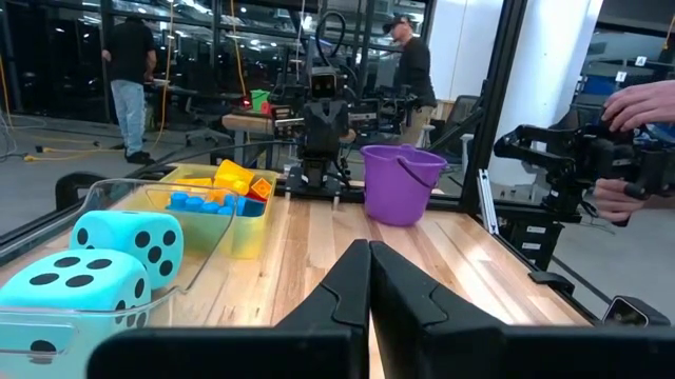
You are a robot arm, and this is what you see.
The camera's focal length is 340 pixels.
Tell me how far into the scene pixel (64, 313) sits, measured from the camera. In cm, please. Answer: From where the picture was taken, pixel (64, 313) is about 24 cm away.
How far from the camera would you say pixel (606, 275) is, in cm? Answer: The z-distance from the camera to pixel (606, 275) is 250 cm.
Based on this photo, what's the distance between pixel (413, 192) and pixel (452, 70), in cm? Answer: The vector from pixel (413, 192) to pixel (452, 70) has a length of 350 cm.
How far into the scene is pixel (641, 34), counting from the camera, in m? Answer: Seen from the camera, pixel (641, 34) lies at a depth of 4.02 m.
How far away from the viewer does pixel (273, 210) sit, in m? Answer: From the lens, pixel (273, 210) is about 0.68 m away.
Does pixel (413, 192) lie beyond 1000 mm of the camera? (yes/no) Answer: no
